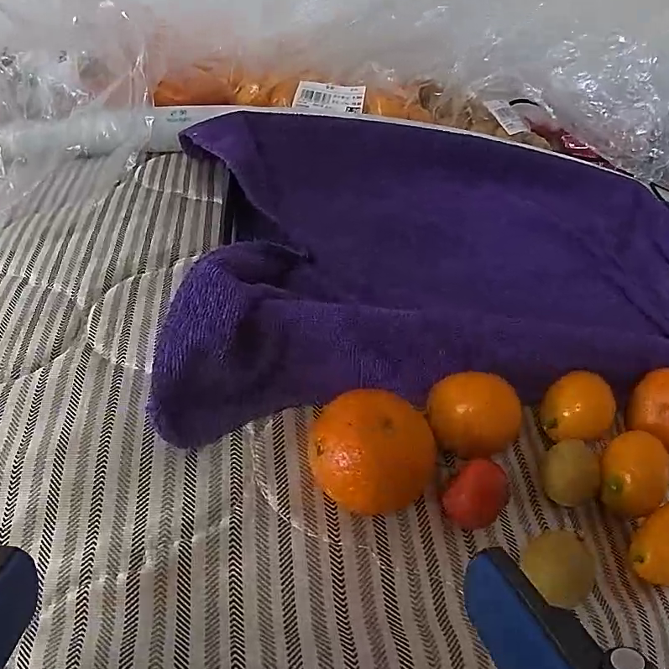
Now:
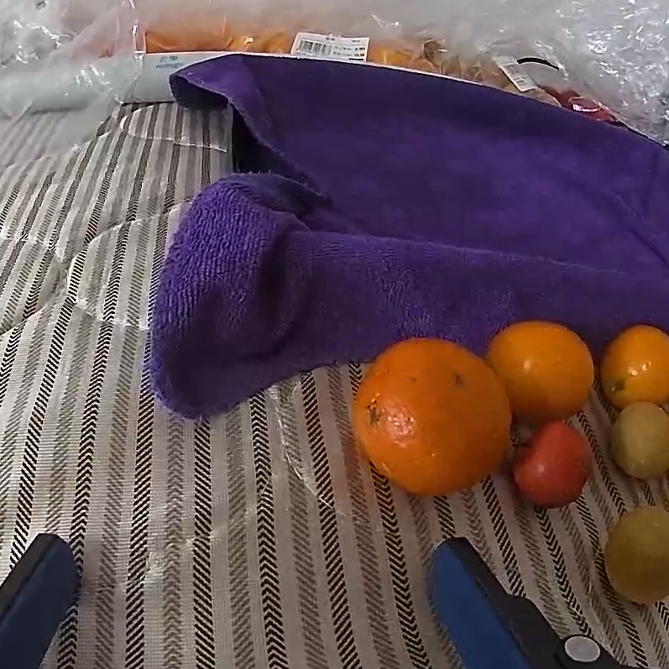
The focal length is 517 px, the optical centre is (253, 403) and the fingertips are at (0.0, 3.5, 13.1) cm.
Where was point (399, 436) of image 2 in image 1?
[337, 468]
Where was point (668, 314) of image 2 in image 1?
[613, 358]
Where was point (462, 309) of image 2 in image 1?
[409, 361]
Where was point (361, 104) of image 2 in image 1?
[349, 160]
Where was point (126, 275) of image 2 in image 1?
[136, 325]
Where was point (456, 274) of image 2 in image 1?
[403, 333]
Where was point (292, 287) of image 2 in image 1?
[264, 346]
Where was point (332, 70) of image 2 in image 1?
[324, 127]
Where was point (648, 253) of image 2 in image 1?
[616, 294]
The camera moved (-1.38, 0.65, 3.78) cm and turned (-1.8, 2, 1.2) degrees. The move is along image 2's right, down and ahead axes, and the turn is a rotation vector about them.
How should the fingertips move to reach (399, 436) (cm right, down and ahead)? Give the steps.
In image 1: (337, 468)
Lens distortion: small
Without the rotation = (337, 468) rotated by (1.8, -2, -1.2) degrees = (319, 450)
Parallax in x = 319 − 399 = -80 px
Pixels from centre = 319 − 253 = 66 px
Depth = (focal length × move right − pixels from centre × move ahead) / parallax = (517 × (-1.38) − 66 × 3.78) / (-80) = (-713.46 − 249.48) / (-80) = -962.94 / (-80) = 12.0 cm
Right of the camera = (x − centre x) × depth / focal length = (399 − 253) × 12.0 / 517 = 3.4 cm
Down from the camera = (y − centre y) × depth / focal length = (436 − 403) × 12.0 / 517 = 0.8 cm
From the fingertips = (right, down, depth) − fingertips = (3.4, 0.8, 12.0) − (0.0, 3.5, 13.1) = (3.4, -2.7, -1.1) cm
Is that point where the fingertips would close? no
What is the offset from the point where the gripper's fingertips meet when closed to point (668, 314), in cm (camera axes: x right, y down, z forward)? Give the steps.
In image 1: (613, 358)
Lens distortion: too large to triangulate
Depth ≈ 14.4 cm
Right of the camera ≈ 15.5 cm
Down from the camera ≈ -3.3 cm
From the fingertips = (right, down, depth) − fingertips = (15.5, -3.3, 14.4) − (0.0, 3.5, 13.1) = (15.5, -6.8, 1.3) cm
Is that point where the fingertips would close? no
